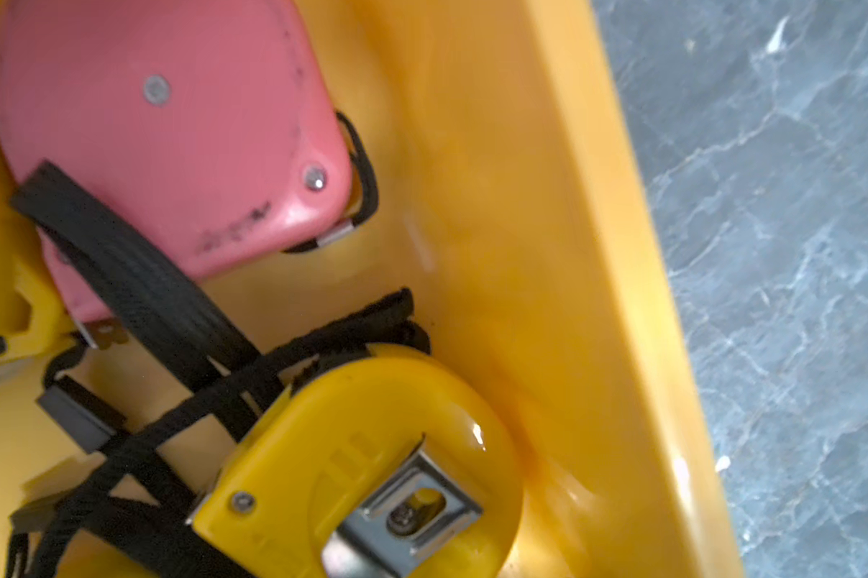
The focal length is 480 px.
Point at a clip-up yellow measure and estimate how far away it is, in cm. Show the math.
Position in the image: (363, 501)
Edges: (267, 412), (495, 576)
Span in pixels = √((495 - 267)² + (576 - 412)²) = 281 px
Actual span ≈ 5.1 cm
Distance from the camera = focal length × actual span / span in pixels = 480 × 5.1 / 281 = 8.7 cm
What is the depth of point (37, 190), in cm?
7.9
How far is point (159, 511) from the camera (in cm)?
10.0
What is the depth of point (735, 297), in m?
0.117
